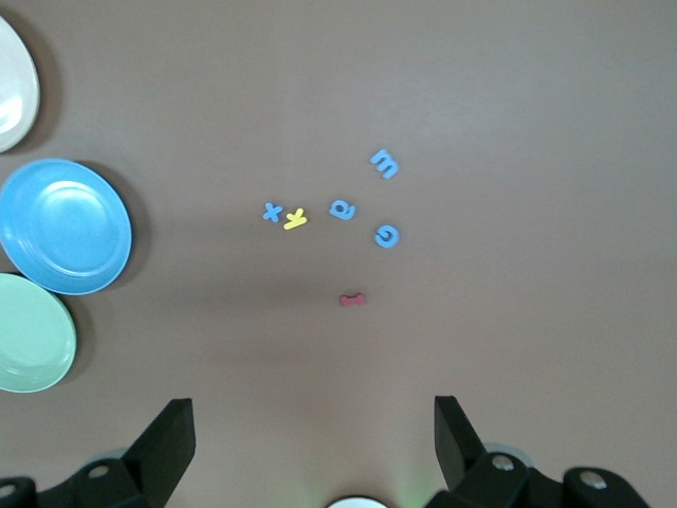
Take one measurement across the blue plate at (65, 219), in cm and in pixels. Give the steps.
Real size ≈ 19.7 cm
Opposite edges: (65, 160), (65, 293)
Size in the image = 293 - 160 = 133 px
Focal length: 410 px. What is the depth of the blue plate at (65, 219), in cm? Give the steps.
Distance = focal length × real size / size in the image = 410 × 19.7 / 133 = 60.7 cm
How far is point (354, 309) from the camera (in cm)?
61.8
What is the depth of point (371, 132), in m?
0.56
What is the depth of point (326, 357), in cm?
63.9
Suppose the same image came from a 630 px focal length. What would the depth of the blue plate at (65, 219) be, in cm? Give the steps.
Distance = focal length × real size / size in the image = 630 × 19.7 / 133 = 93.3 cm
